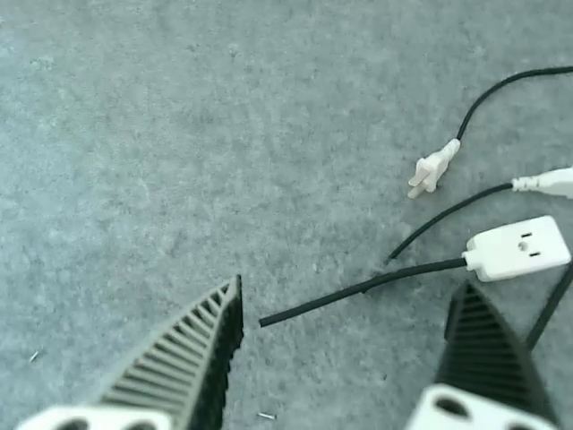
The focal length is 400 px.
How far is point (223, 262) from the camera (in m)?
0.271
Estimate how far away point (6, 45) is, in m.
0.360
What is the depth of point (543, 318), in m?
0.236
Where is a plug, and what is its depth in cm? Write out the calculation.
Location: (525, 246)
Edge pixels: (466, 261), (563, 238)
Span in the image = sqrt((563 - 466)^2 + (261 - 238)^2) = 100 px
Actual span: about 5.7 cm
Distance = focal length * actual span / span in the image = 400 * 5.7 / 100 = 22.8 cm
